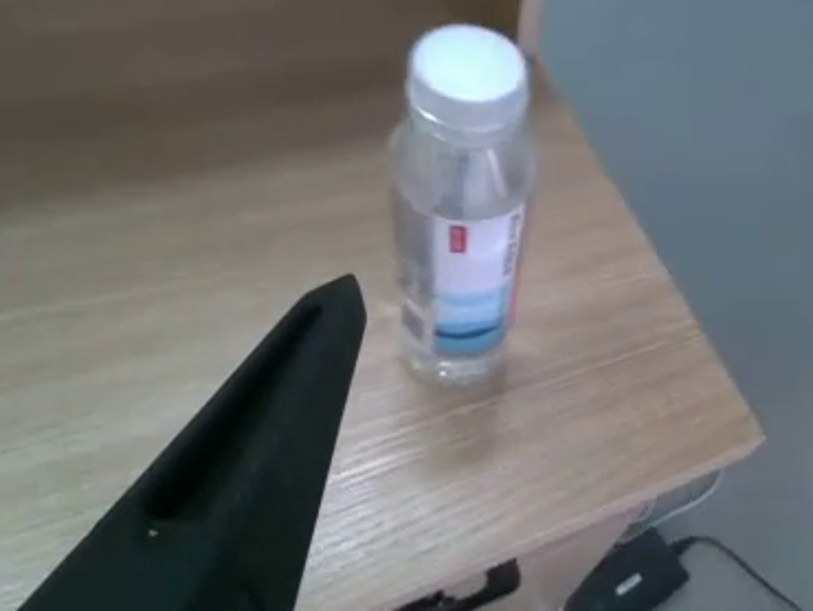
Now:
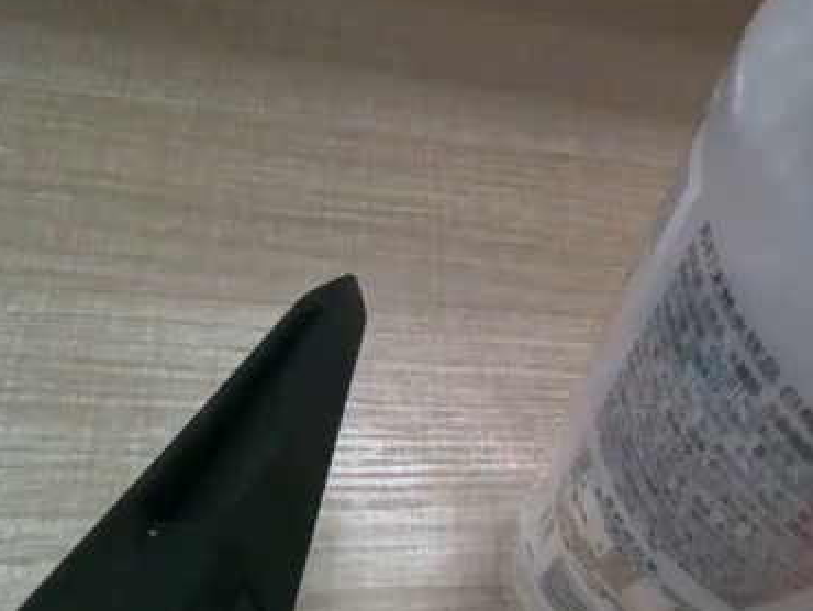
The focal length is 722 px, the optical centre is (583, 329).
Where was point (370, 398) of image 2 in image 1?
hidden
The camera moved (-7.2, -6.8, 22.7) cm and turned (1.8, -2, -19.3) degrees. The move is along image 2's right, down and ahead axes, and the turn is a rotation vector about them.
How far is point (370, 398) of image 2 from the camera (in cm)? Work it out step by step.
Same point in image 1: hidden, so can't triangulate
Depth ≈ 17.4 cm
